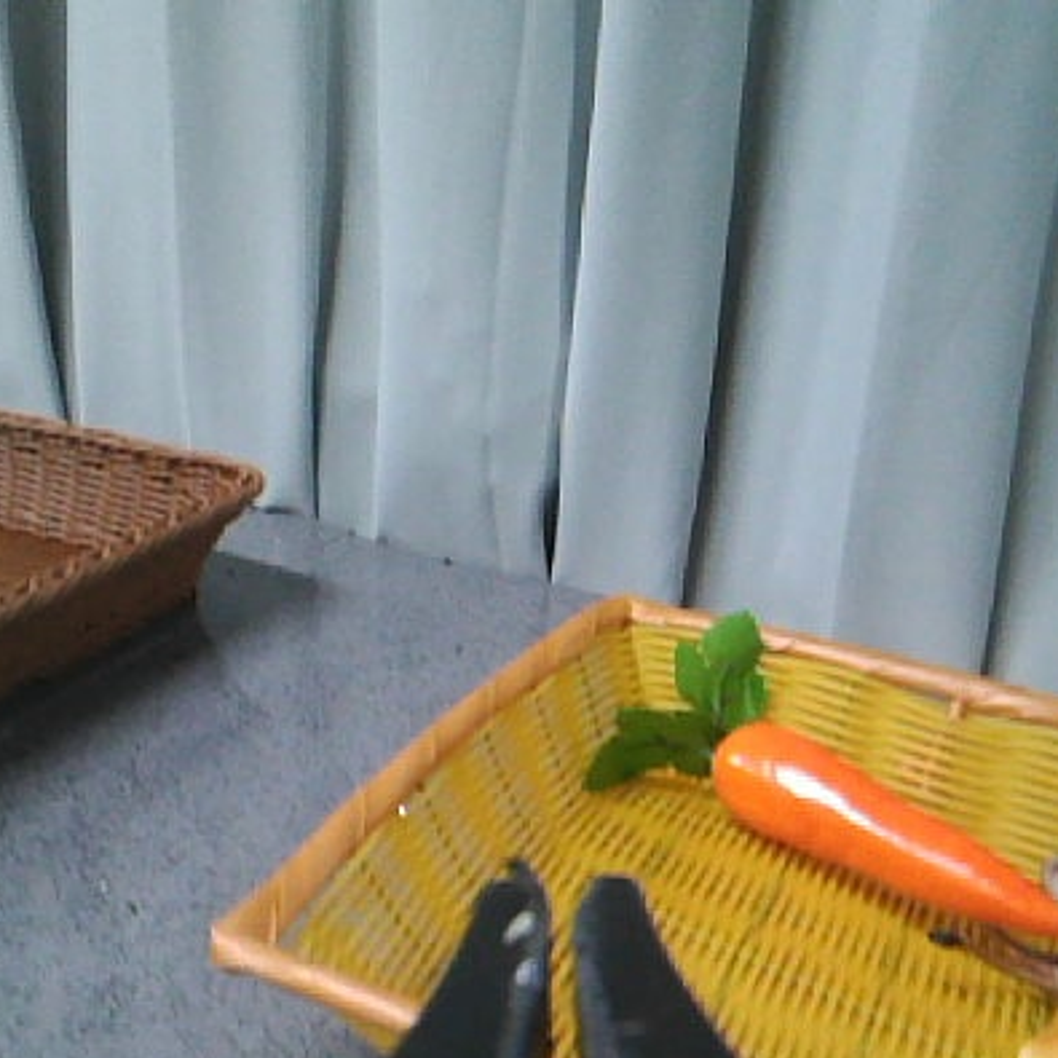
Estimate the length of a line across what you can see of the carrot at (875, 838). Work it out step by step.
Physical size: about 13.2 cm
Edges: (719, 747), (1044, 938)
Size in the image = sqrt((1044 - 719)^2 + (938 - 747)^2) = 377 px
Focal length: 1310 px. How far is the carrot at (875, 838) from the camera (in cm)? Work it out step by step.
Distance from the camera = focal length * physical size / size in the image = 1310 * 13.2 / 377 = 45.9 cm
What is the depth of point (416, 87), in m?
0.667
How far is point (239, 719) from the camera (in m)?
0.577
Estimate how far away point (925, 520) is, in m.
0.673
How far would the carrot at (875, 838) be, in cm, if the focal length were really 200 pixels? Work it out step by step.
Distance from the camera = focal length * physical size / size in the image = 200 * 13.2 / 377 = 7.0 cm
